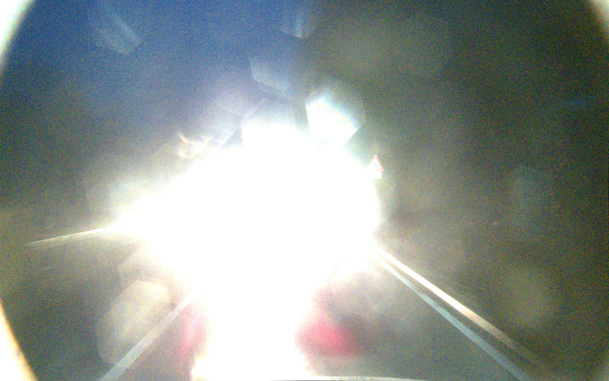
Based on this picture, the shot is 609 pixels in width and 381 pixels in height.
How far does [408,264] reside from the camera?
10411 mm

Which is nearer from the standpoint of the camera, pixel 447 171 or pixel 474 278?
pixel 474 278

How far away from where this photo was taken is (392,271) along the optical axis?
34.5 feet

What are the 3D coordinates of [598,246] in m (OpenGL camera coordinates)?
(4.47, -0.88, -7.93)

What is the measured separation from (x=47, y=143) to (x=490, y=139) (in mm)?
23935

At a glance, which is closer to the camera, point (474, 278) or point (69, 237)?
point (474, 278)

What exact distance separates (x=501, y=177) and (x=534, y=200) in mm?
4033

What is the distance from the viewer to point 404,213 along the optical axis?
73.4 ft

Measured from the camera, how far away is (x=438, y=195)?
67.6ft

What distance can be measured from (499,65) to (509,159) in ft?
9.53

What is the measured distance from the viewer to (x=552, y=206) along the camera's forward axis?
11191 millimetres

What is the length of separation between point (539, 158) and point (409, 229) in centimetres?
611

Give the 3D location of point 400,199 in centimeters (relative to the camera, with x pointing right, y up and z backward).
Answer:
(433, -55, -2436)

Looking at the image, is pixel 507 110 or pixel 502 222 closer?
pixel 502 222

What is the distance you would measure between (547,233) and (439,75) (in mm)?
14001

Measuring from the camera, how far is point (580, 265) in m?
7.90

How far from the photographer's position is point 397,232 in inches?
680

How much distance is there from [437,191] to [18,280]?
1577 centimetres

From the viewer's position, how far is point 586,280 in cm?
735

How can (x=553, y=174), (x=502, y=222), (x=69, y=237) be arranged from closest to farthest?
(x=553, y=174)
(x=502, y=222)
(x=69, y=237)

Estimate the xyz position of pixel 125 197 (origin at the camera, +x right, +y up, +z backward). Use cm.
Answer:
(-2155, -106, -5984)

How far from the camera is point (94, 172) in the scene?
164ft

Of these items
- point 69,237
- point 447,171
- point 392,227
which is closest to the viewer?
point 69,237
